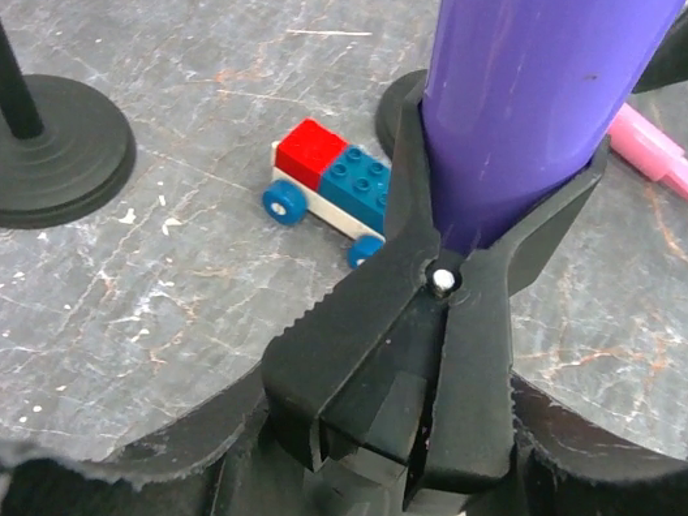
Q: Depth check: is the spot at pixel 386,332 in front of the spot at pixel 289,55 from the camera's point of view?
A: Yes
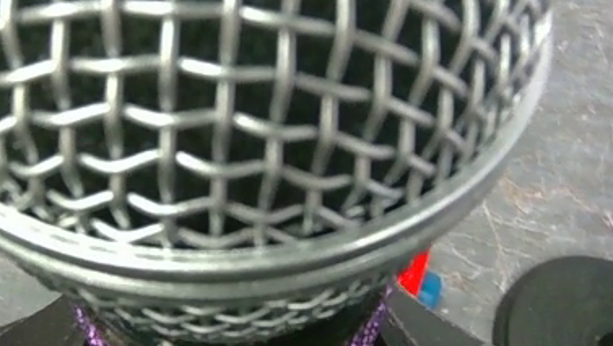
Q: Depth check: is the spot at pixel 558,254 in front of the spot at pixel 251,242 from the camera's point of view?
A: No
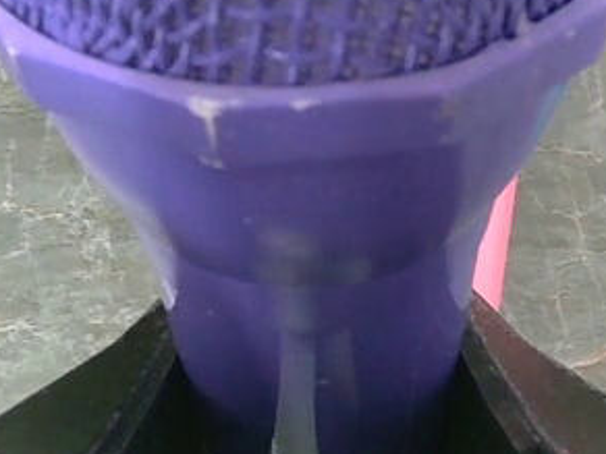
Q: Depth check: is the spot at pixel 239,166 in front of the spot at pixel 569,266 from the camera's point of view?
A: Yes
